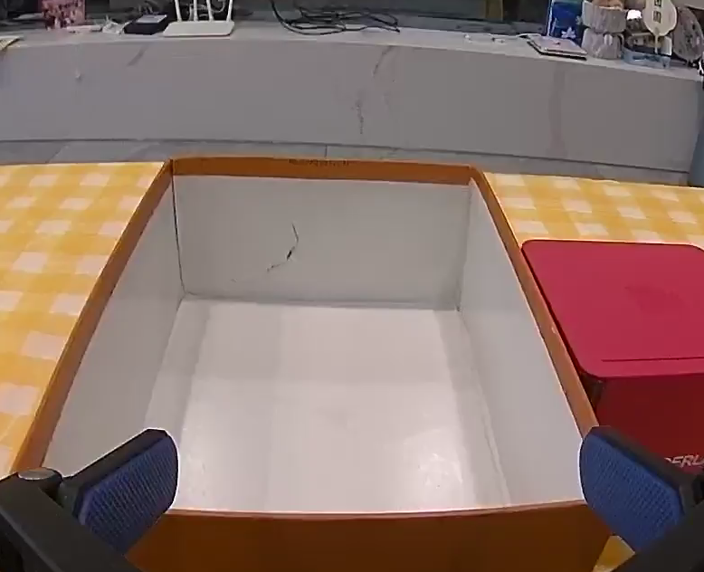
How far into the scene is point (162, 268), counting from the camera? 43.5 cm
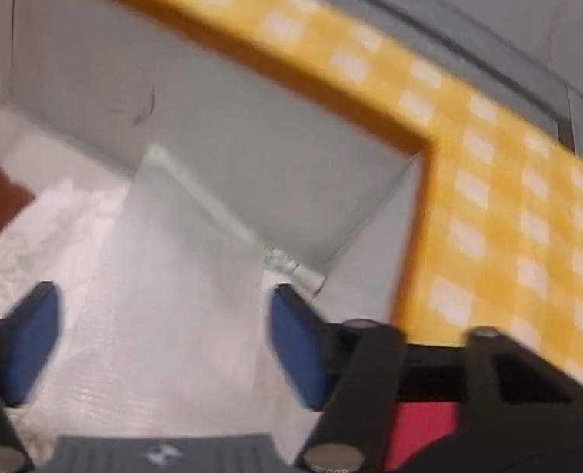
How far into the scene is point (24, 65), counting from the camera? 26.9 cm
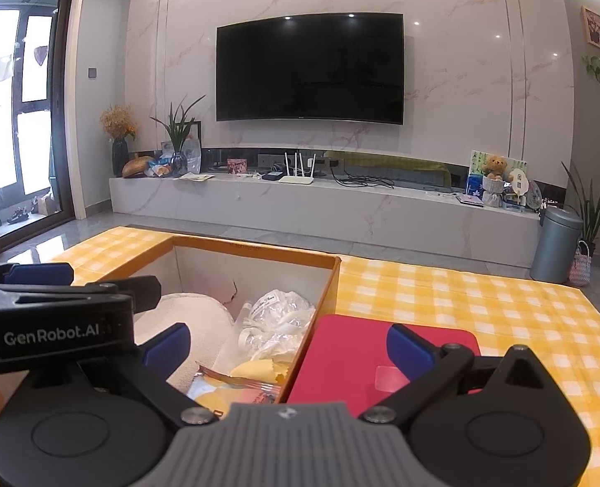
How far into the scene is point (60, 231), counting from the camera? 192.9 cm
